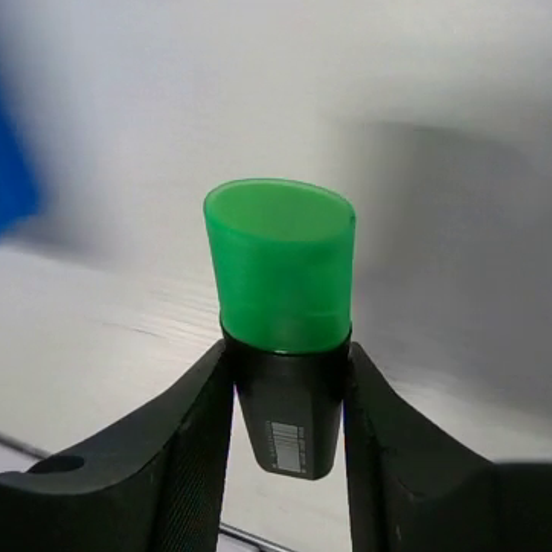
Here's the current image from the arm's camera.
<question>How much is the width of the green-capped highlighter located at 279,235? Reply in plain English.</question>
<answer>Somewhere near 2.6 cm.</answer>
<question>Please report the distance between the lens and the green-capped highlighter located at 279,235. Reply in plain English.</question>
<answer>The green-capped highlighter located at 279,235 sits about 10.4 cm away.</answer>
